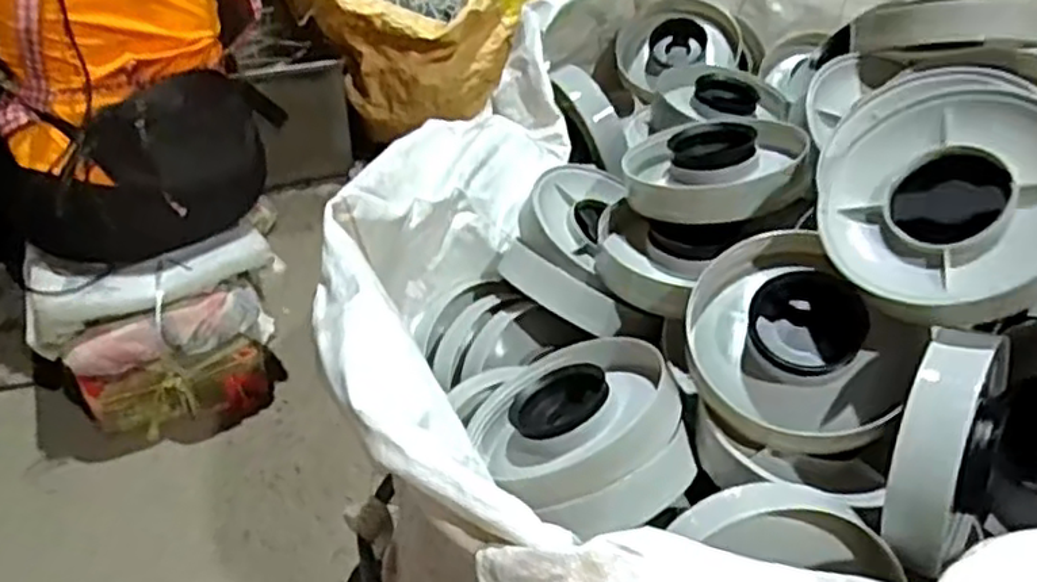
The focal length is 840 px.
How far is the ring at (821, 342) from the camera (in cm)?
58.3
